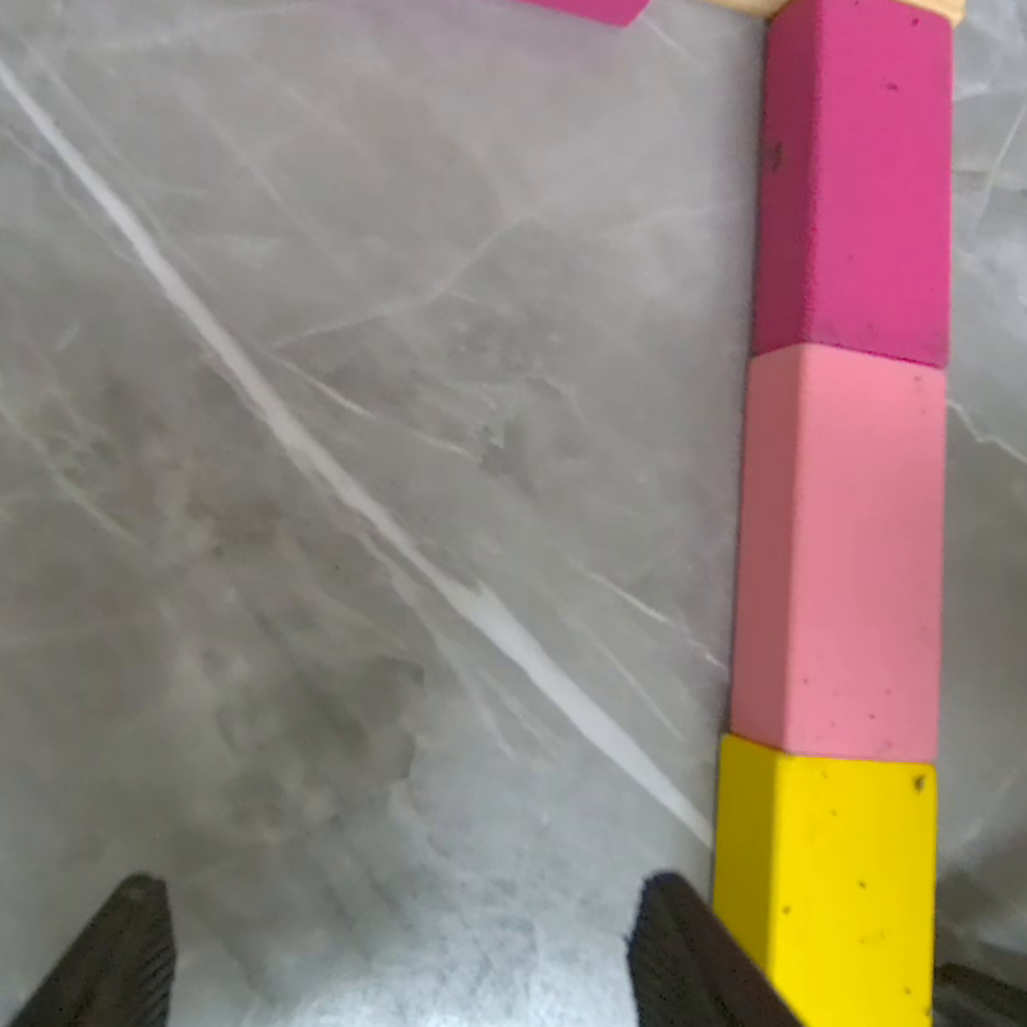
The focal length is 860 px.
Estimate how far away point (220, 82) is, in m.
0.131
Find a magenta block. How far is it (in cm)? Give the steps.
Pixel: (852, 238)
Endpoints: (761, 167), (950, 176)
Size in pixels = sqrt((950 - 761)**2 + (176 - 167)**2) = 189 px
True size ~ 3.2 cm
Distance from the camera = focal length * true size / size in pixels = 860 * 3.2 / 189 = 14.6 cm
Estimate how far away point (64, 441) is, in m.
0.121
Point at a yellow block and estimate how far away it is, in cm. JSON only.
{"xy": [827, 823], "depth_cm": 13.1}
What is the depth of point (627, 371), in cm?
14.5
